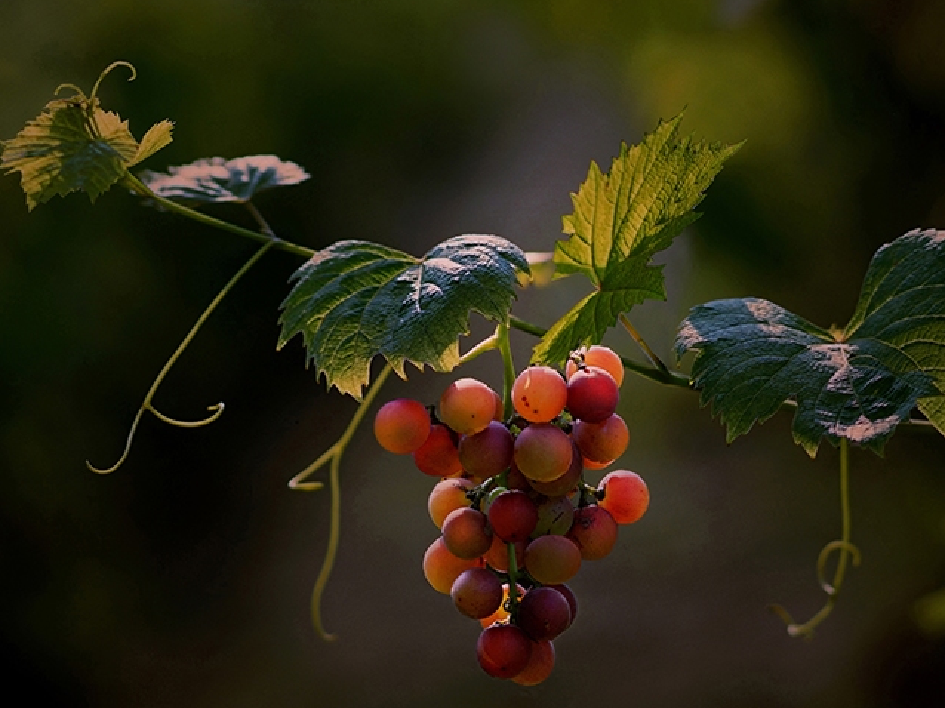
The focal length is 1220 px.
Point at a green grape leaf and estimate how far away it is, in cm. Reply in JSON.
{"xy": [871, 354], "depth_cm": 38.2}
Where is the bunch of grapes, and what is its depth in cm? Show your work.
Position in the image: (522, 501)
Edges: (502, 679), (533, 368)
Size in the image = √((533 - 502)² + (679 - 368)²) = 313 px
True size ≈ 9.4 cm
Depth = focal length × true size / size in the image = 1220 × 9.4 / 313 = 36.6 cm
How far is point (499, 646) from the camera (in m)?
0.37
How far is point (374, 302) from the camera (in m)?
0.37
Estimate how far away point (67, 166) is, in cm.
41.3
